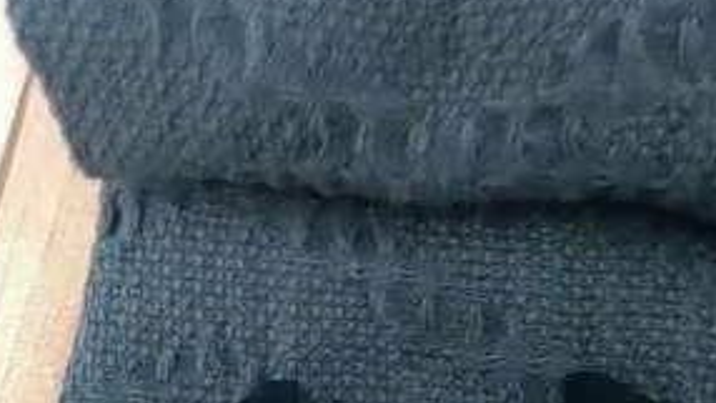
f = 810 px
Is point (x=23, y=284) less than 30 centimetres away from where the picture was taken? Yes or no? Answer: Yes.
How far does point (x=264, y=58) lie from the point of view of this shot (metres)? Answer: 0.091 metres.
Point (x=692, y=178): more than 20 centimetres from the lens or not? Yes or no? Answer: No.
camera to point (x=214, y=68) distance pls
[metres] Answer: 0.093 metres.
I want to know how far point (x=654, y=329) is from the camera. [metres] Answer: 0.099 metres.
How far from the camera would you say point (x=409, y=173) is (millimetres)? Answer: 96 millimetres.
